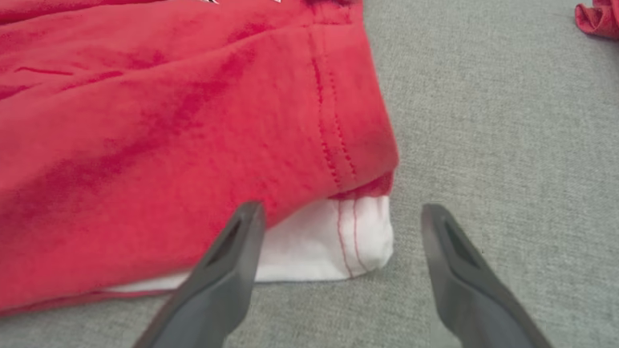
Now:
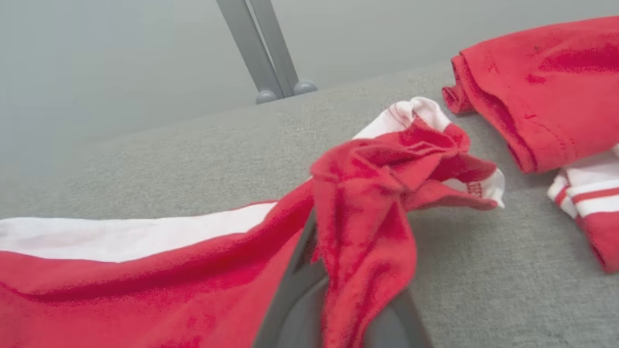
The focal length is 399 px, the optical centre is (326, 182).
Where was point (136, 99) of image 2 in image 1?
out of view
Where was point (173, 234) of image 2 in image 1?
hidden
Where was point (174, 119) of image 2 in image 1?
out of view
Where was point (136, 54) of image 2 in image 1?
out of view
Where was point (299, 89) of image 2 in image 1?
out of view
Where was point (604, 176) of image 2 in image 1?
out of view
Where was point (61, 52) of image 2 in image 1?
out of view
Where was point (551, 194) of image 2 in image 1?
out of view
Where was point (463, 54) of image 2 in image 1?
out of view
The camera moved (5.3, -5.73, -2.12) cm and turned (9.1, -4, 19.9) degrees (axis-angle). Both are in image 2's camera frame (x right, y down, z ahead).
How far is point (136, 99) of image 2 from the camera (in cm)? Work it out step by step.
Same point in image 1: out of view, so can't triangulate
Depth by eye ≈ 71.0 cm
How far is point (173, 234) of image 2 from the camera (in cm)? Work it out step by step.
Same point in image 1: hidden, so can't triangulate
Depth by eye ≈ 21.2 cm
